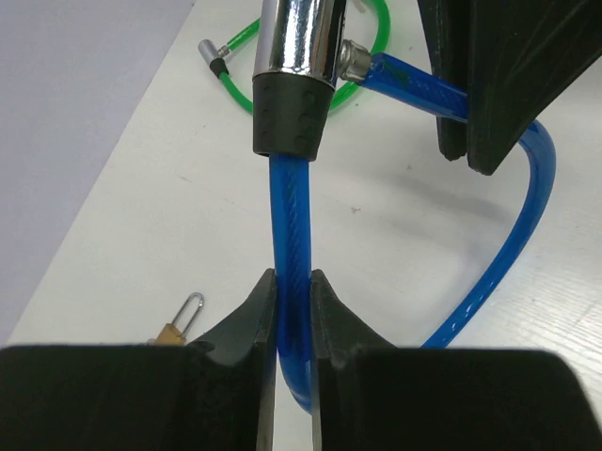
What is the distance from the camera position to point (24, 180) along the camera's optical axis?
19.60 inches

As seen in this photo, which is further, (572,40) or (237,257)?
(237,257)

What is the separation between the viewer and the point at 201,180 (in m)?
0.447

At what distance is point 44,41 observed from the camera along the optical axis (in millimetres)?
458

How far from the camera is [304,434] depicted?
0.977 feet

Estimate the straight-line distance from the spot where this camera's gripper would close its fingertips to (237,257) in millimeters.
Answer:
245

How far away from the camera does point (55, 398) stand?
0.031m

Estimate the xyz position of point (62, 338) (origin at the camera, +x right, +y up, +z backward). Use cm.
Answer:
(-32.9, -14.7, -49.3)

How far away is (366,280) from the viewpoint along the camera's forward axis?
310 millimetres

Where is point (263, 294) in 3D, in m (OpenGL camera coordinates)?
(-0.012, -0.019, -0.112)

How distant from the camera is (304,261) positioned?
11.6 centimetres

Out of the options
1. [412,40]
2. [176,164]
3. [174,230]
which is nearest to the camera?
[412,40]

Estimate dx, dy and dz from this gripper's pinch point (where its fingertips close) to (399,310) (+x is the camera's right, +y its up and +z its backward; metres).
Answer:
(0.080, -0.045, -0.140)

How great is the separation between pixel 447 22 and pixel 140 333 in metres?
0.428

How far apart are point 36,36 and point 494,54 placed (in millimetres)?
549

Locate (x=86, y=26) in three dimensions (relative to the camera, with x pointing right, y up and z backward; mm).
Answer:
(-292, 274, -484)

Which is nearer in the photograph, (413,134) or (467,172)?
(467,172)

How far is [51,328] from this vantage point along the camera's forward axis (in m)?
0.514

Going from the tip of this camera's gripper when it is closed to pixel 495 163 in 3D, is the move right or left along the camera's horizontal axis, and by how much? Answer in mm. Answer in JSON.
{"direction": "right", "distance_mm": 80}

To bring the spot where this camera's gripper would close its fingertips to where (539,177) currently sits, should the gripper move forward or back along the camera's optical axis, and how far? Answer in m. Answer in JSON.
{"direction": "forward", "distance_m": 0.040}

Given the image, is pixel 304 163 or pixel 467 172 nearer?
pixel 304 163

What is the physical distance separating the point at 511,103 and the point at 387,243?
0.189 m

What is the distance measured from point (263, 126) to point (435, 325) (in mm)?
226

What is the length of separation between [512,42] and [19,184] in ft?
1.949

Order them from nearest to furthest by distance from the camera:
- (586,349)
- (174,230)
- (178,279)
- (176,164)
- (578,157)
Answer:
(586,349) → (578,157) → (178,279) → (174,230) → (176,164)

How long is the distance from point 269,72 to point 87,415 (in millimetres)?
94

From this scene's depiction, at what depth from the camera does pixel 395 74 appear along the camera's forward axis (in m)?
0.119
